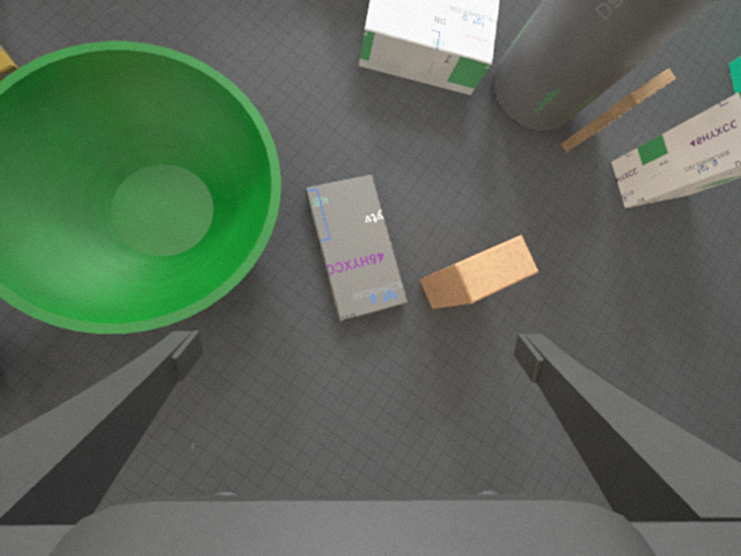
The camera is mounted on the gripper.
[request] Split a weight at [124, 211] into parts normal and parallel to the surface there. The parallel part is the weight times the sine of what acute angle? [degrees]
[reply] 0°.
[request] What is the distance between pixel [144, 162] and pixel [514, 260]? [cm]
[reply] 22 cm.
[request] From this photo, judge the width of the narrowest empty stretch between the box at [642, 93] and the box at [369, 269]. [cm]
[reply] 15 cm.
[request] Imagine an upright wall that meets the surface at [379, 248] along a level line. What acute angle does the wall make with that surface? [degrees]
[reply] 90°.
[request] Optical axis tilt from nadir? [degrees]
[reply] 12°.
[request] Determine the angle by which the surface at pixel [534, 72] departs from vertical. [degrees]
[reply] 0°.
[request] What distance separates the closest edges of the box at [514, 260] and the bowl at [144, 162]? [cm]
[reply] 9 cm.
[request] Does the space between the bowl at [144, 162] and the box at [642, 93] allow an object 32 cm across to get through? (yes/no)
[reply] No.
